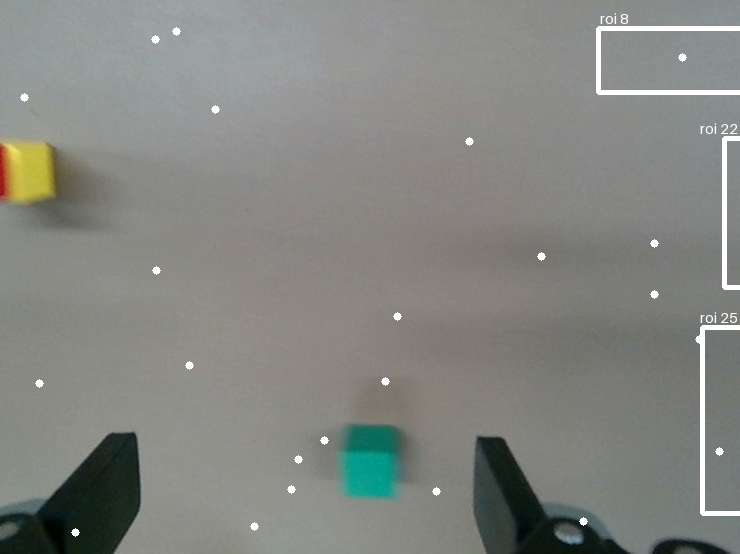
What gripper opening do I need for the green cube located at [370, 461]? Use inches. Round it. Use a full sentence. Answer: For the green cube located at [370, 461], the width is 2 inches.
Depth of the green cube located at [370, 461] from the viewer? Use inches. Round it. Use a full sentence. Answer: The camera's distance to the green cube located at [370, 461] comes out to 20 inches.
